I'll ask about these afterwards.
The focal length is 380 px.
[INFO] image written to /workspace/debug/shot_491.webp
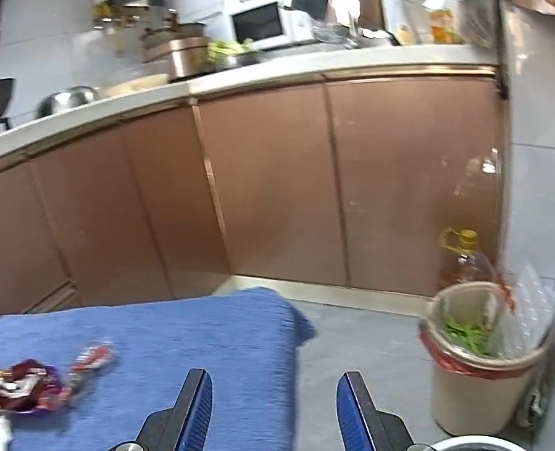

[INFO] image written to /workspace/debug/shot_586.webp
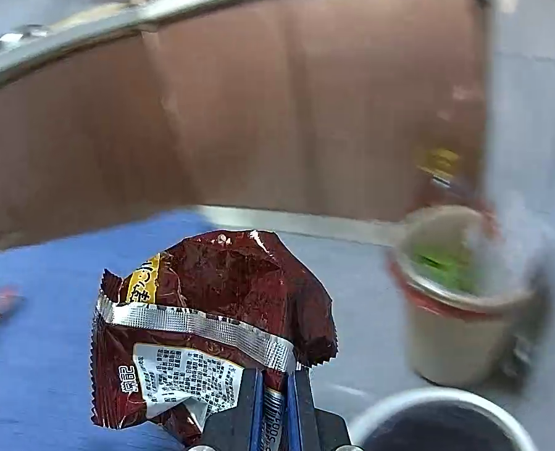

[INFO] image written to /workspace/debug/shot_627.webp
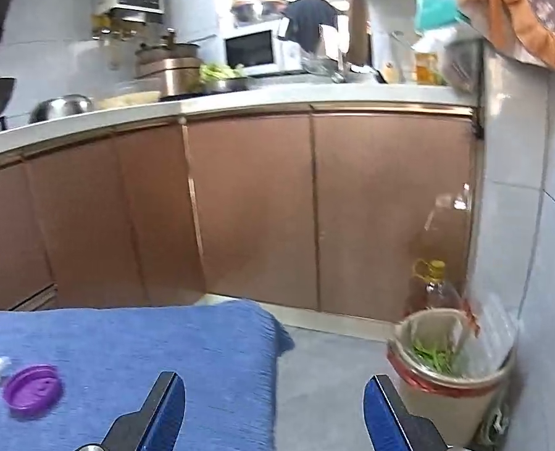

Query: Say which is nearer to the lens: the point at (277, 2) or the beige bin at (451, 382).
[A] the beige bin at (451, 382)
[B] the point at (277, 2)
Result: A
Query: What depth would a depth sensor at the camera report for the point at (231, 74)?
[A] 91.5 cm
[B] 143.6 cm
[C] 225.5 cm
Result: B
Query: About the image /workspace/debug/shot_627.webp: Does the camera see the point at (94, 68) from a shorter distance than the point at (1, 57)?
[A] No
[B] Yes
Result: A
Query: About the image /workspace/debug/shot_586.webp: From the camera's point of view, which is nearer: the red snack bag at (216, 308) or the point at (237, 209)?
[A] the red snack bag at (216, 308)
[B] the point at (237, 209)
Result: A
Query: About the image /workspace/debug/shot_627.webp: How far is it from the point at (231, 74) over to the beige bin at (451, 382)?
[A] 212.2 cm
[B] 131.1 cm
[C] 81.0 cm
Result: B
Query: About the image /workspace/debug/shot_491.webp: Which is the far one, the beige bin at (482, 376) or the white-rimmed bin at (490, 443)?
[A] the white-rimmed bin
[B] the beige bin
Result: B
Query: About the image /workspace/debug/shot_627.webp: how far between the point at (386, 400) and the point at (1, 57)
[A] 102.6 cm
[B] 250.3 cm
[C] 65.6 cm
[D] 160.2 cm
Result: D
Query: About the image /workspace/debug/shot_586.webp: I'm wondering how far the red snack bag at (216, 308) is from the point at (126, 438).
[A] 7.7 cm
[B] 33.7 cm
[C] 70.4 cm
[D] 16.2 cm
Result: D
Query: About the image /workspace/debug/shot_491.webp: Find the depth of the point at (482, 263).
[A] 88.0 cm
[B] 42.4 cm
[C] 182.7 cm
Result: A
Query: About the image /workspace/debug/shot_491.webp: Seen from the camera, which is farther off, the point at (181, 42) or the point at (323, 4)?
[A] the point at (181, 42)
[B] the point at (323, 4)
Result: A
